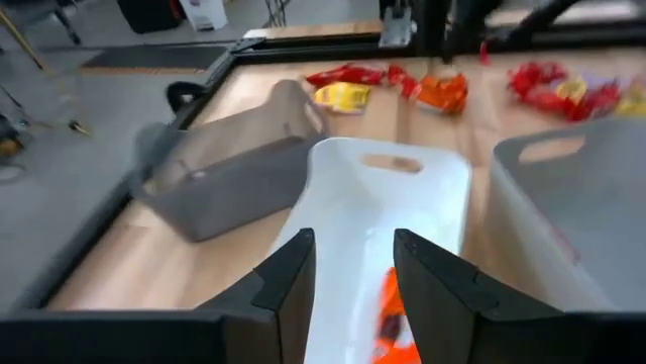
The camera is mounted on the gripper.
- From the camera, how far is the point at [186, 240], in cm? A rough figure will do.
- 35 cm
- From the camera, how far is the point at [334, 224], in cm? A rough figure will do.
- 33 cm
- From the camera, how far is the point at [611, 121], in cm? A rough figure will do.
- 28 cm
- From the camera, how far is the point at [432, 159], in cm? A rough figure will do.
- 28 cm
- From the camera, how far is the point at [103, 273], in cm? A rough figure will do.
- 34 cm
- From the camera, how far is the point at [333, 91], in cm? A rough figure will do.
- 50 cm
